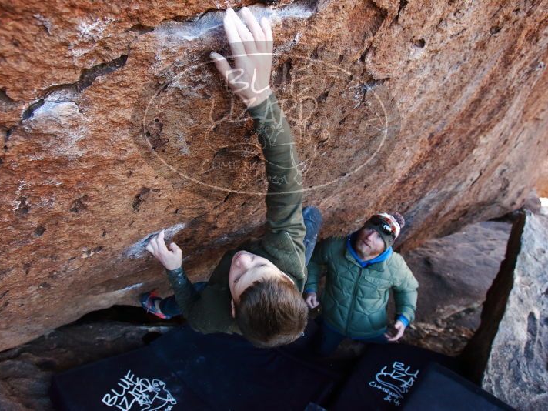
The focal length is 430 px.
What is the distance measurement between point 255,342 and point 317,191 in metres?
1.32

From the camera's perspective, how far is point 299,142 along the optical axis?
7.81 feet

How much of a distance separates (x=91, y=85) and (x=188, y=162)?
0.69 meters

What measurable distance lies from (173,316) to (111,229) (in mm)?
1621

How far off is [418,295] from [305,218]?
2.20m

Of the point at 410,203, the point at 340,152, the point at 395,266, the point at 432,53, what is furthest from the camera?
the point at 410,203

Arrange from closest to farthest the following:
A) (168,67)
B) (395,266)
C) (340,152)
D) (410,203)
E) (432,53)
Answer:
(168,67) < (432,53) < (340,152) < (395,266) < (410,203)

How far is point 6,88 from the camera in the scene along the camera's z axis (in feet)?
4.36

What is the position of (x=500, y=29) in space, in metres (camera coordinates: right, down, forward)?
(1.27, -0.99, 2.45)

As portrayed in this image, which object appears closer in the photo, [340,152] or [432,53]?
[432,53]

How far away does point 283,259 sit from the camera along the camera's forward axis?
7.57 ft

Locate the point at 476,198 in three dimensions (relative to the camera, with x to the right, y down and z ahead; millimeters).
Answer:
(2354, -77, 5092)

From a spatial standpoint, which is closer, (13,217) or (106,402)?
(13,217)

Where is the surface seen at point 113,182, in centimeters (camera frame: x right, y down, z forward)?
(-73, -11, 196)

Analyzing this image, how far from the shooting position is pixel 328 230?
3.82 meters

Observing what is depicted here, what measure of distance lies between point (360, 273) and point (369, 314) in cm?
37

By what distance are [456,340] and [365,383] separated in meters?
1.51

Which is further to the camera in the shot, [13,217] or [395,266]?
[395,266]

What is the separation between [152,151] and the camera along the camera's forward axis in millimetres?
1917

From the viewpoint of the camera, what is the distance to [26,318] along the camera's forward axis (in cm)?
277

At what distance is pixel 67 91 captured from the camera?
1.47m

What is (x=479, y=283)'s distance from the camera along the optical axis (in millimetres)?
4801

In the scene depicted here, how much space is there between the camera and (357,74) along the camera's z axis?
213 centimetres
